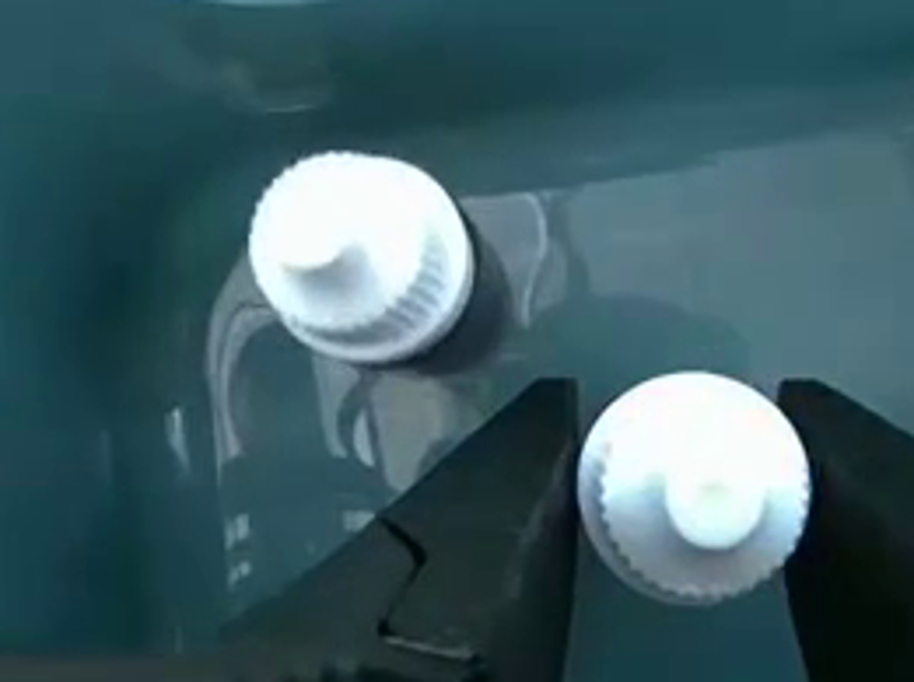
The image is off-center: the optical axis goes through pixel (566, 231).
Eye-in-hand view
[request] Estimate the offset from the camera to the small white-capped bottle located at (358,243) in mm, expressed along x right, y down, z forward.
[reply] (-16, 1, 86)
